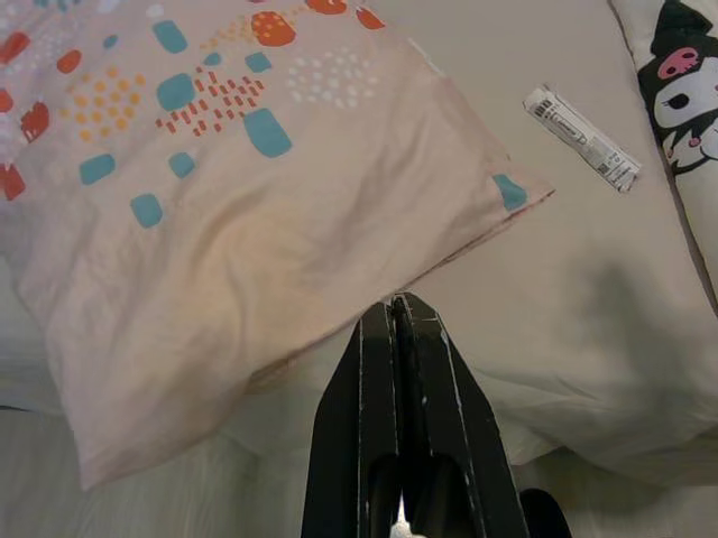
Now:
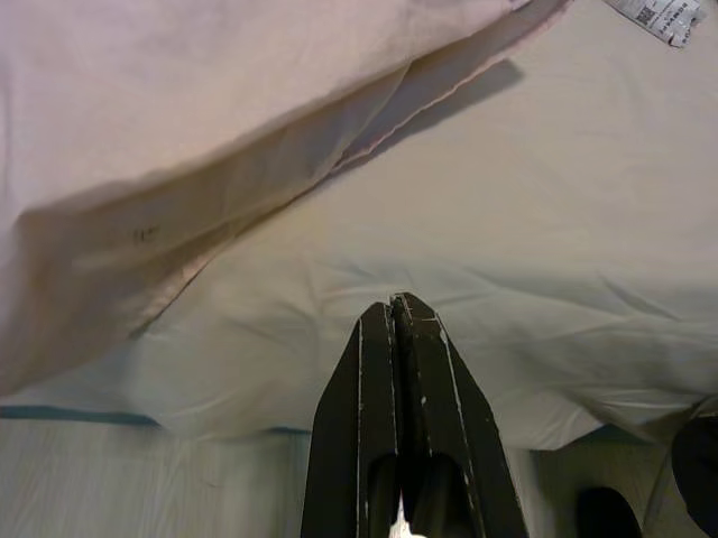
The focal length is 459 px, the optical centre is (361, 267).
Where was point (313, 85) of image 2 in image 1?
[394, 285]
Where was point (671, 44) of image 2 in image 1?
[620, 190]
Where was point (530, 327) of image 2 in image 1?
[508, 401]
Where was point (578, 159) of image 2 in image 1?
[547, 289]
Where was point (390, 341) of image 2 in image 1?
on the gripper
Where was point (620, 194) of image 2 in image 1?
[572, 316]
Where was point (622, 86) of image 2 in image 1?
[582, 228]
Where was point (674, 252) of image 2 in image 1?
[602, 358]
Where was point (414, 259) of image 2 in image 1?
hidden
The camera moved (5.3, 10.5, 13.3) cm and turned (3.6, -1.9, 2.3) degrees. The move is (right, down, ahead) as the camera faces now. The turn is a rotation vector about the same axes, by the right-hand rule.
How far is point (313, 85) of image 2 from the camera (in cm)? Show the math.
Match in image 1: (394, 285)
Lens distortion: small
Without the rotation = (394, 285) rotated by (-3.6, 1.9, -2.3) degrees = (411, 312)
Shift in y = 312 - 85 = 227 px
Pixels from centre = 312 - 267 = 45 px
Depth = (focal length · move down - pixels from centre · move ahead) / shift = (459 · 10.5 - 45 · 13.3) / 227 = (4819.5 - 598.5) / 227 = 4221 / 227 = 18.6 cm
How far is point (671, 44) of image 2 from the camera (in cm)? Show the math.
Match in image 1: (620, 190)
Lens distortion: small
Without the rotation = (620, 190) rotated by (-3.6, 1.9, -2.3) degrees = (635, 207)
Shift in y = 207 - 44 = 163 px
Pixels from centre = 207 - 267 = -60 px
Depth = (focal length · move down - pixels from centre · move ahead) / shift = (459 · 10.5 - (-60) · 13.3) / 163 = (4819.5 - (-798)) / 163 = 5617.5 / 163 = 34.5 cm
